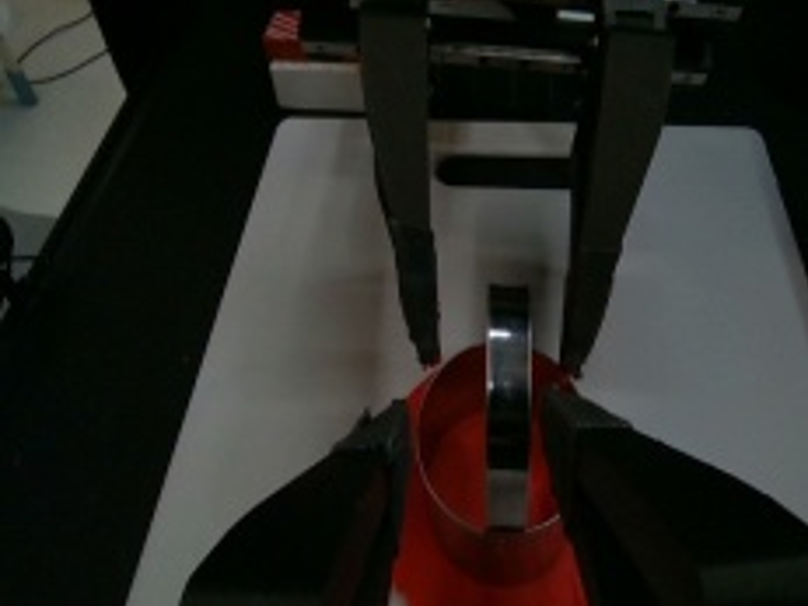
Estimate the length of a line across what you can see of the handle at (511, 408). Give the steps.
True size ≈ 1.2 cm
Edges: (487, 408), (529, 408)
Apparent size = 529 − 487 = 42 px
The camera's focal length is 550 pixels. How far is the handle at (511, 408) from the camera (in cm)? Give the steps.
Distance from the camera = focal length × true size ÷ apparent size = 550 × 1.2 ÷ 42 = 15.7 cm
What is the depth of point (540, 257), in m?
0.273
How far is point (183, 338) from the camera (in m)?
0.258
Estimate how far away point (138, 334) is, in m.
0.260
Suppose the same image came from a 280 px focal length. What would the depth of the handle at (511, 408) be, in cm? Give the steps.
Distance from the camera = focal length × true size ÷ apparent size = 280 × 1.2 ÷ 42 = 8.0 cm
